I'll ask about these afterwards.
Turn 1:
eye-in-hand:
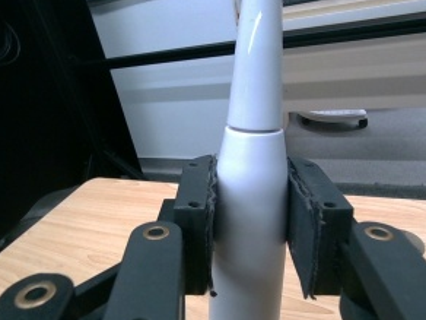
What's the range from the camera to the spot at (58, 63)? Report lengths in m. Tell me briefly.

Depth: 1.3 meters.

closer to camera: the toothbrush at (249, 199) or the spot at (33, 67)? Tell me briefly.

Going with the toothbrush at (249, 199).

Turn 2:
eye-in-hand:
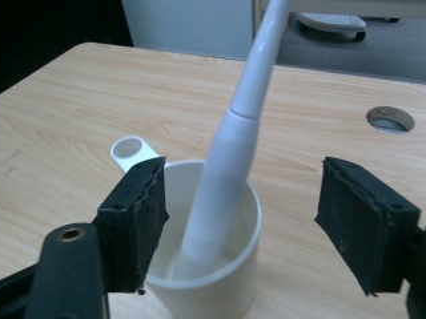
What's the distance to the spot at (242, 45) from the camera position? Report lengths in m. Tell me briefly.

Somewhere near 1.4 meters.

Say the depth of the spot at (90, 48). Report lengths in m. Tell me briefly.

Somewhere near 0.5 meters.

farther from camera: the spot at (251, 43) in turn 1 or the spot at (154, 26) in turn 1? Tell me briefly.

That's the spot at (154, 26) in turn 1.

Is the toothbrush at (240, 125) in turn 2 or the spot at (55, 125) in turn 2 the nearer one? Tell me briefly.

The toothbrush at (240, 125) in turn 2 is closer.

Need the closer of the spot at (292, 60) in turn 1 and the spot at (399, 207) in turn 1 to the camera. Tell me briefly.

Should be the spot at (399, 207) in turn 1.

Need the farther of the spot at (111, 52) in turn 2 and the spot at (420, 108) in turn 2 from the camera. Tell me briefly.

The spot at (111, 52) in turn 2 sits farther back.

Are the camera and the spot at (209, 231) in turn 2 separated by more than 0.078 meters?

Yes

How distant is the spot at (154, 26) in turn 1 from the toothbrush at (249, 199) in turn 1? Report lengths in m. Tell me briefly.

~1.4 meters

